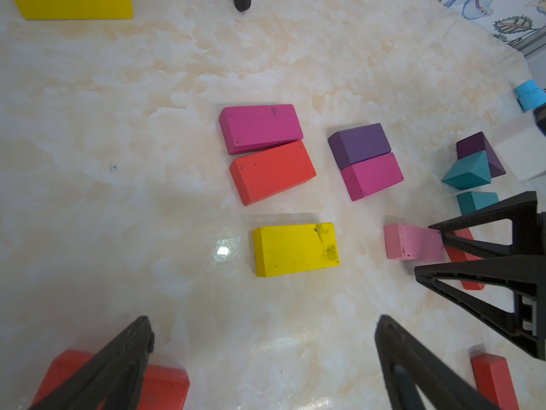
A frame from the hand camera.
- Is the camera more than 7 cm away from the yellow rectangular block at (294, 249)? Answer yes or no.
- Yes
- between the spot at pixel (478, 24) and the spot at pixel (77, 69) which is further from camera
- The spot at pixel (478, 24)
- how much deeper in the frame is the spot at pixel (389, 137) than the spot at pixel (307, 259)
- 9.6 cm
